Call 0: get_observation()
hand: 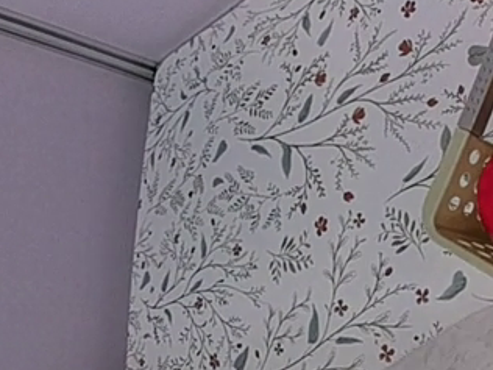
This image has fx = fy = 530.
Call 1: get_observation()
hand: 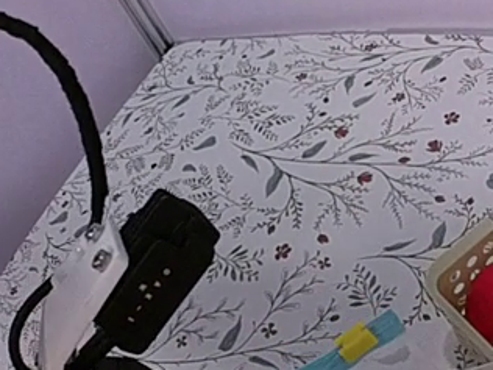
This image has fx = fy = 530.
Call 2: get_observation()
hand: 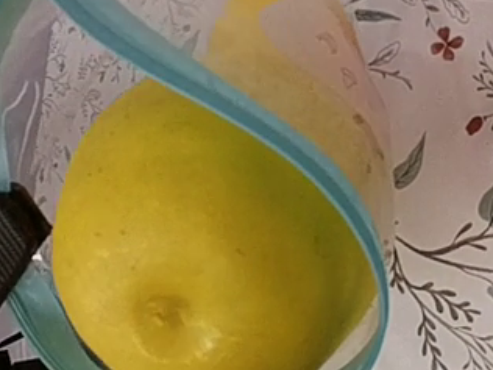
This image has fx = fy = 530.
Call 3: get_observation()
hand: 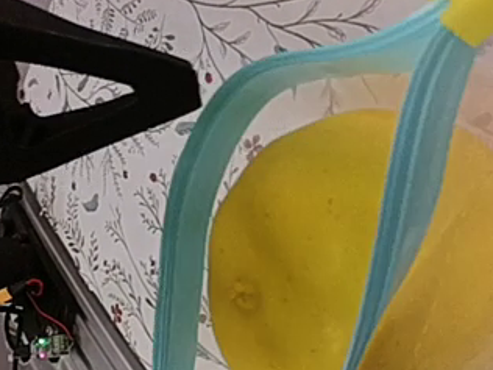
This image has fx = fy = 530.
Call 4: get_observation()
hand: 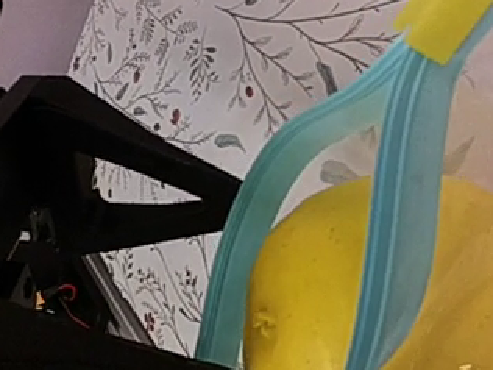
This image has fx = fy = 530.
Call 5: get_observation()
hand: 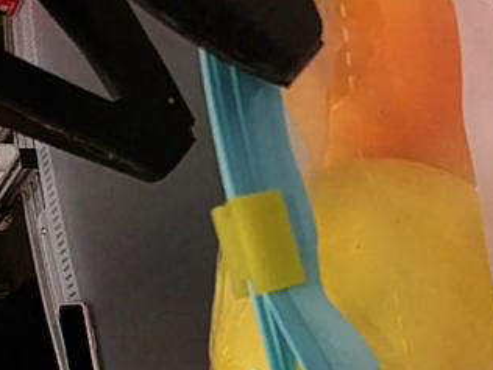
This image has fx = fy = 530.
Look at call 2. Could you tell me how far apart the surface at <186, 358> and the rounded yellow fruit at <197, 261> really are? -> 0.8 inches
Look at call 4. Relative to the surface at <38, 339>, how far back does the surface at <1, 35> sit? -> 17.8 inches
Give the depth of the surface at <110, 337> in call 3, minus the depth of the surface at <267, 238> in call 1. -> -5.1 inches
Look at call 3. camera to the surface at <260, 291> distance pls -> 4.1 inches
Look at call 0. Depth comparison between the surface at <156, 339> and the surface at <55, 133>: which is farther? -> the surface at <55, 133>
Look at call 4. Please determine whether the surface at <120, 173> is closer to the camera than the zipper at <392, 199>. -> no
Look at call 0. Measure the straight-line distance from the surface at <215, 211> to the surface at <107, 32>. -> 15.4 inches
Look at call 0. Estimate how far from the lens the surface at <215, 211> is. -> 24.5 inches
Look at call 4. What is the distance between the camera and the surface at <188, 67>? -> 15.0 inches
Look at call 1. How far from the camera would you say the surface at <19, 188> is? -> 29.1 inches
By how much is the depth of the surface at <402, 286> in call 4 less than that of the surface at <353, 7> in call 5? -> 0.8 inches
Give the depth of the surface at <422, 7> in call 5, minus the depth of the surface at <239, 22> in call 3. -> -8.0 inches
